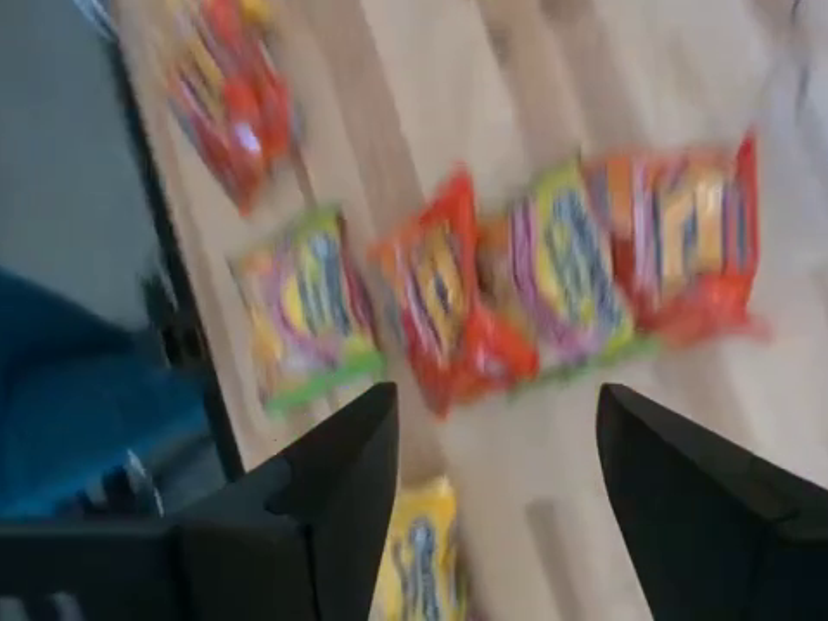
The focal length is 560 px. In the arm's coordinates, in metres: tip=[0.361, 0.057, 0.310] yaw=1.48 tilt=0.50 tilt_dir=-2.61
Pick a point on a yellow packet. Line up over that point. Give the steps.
Yellow packet: at (420, 594)
Where the gripper would land: (589, 358)
Gap right in the image ≈ -0.115 m
Gap up in the image ≈ -0.165 m
Image right, in the arm's axes = (cos(yaw), sin(yaw)) = (cos(1.48), sin(1.48)) = (0.091, 0.996)
Image up, in the arm's axes = (-sin(yaw), cos(yaw)) = (-0.996, 0.091)
Move = gap right × image right + gap up × image up = -0.115 × (0.091, 0.996) + (-0.165) × (-0.996, 0.091) = (0.154, -0.130) m
New position = tip + move = (0.361, 0.057) + (0.154, -0.130) = (0.515, -0.073) m
Distance to move = √(0.154² + (-0.130)²) = 0.202 m
Already lined up (within 0.02 m)? 0.202 ≥ 0.02, so no
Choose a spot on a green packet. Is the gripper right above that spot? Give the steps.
Green packet: at (313, 338)
Where the gripper would land: (589, 358)
Gap right in the image ≈ -0.207 m
Gap up in the image ≈ 0.011 m
Image right, in the arm's axes = (cos(yaw), sin(yaw)) = (cos(1.48), sin(1.48)) = (0.091, 0.996)
Image up, in the arm's axes = (-sin(yaw), cos(yaw)) = (-0.996, 0.091)
Move = gap right × image right + gap up × image up = -0.207 × (0.091, 0.996) + 0.011 × (-0.996, 0.091) = (-0.030, -0.205) m
New position = tip + move = (0.361, 0.057) + (-0.030, -0.205) = (0.331, -0.148) m
Distance to move = √((-0.030)² + (-0.205)²) = 0.207 m
Lined up (within 0.02 m)? 0.207 ≥ 0.02, so no
